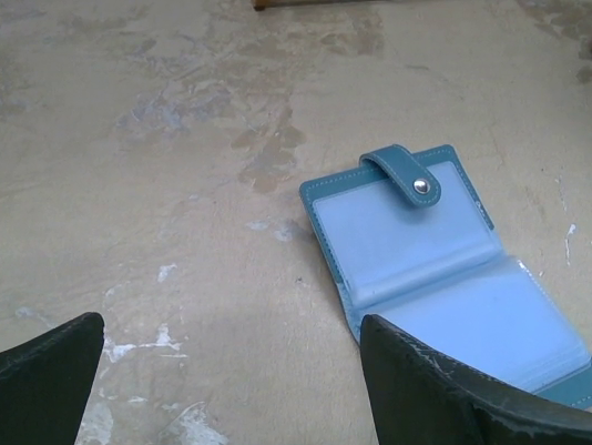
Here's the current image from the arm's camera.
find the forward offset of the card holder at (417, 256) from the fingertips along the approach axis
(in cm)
7.2

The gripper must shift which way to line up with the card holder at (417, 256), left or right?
right

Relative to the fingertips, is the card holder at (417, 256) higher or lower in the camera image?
higher

